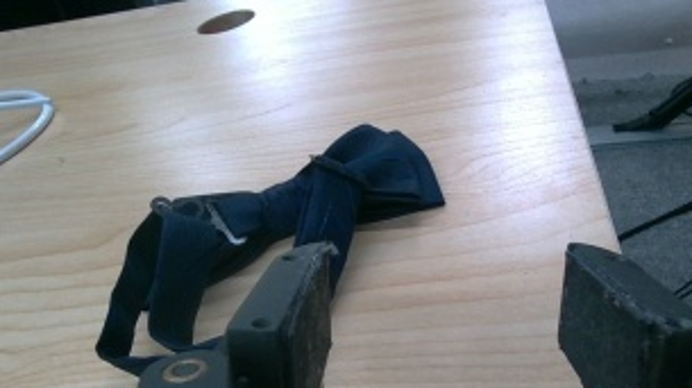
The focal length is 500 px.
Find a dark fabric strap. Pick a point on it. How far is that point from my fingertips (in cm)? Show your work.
Where the fingertips would meet: at (446, 284), depth ≈ 11.2 cm
Dark fabric strap: at (366, 182), depth ≈ 18.1 cm
Ahead = object depth - fingertip depth = 18.1 - 11.2 = 6.9 cm
Right of the fingertips ≈ -2.4 cm
Down from the fingertips ≈ -3.3 cm
Distance = sqrt(ahead^2 + right^2 + down^2) = sqrt(6.9^2 + (-2.4)^2 + (-3.3)^2) = 8.0 cm
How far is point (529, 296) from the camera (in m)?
0.155
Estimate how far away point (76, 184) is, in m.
0.255
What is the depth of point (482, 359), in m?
0.143
